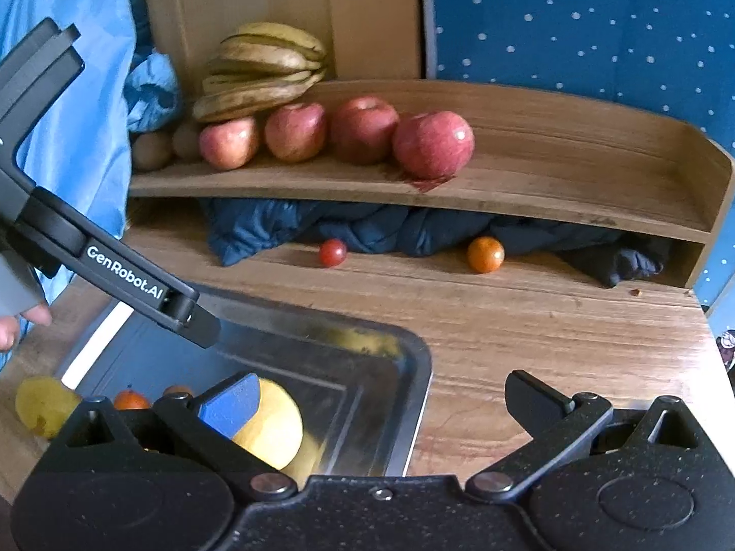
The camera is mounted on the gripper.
Prompt: Suppose the small orange at (486, 254) slid a tiny bit left within the picture. Would its on-screen distance from the red cherry tomato at (333, 249) grow?
Response: no

Prompt: Were the wrist camera rolled upside down about its lens axis, would the small orange at (486, 254) show up to the left or right of the red cherry tomato at (333, 249)?
Response: left

